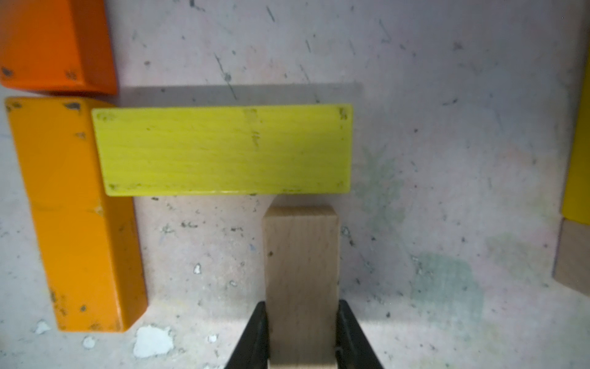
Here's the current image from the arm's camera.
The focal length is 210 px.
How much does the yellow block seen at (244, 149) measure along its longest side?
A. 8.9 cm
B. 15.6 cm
A
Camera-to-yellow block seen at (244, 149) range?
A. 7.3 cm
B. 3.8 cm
A
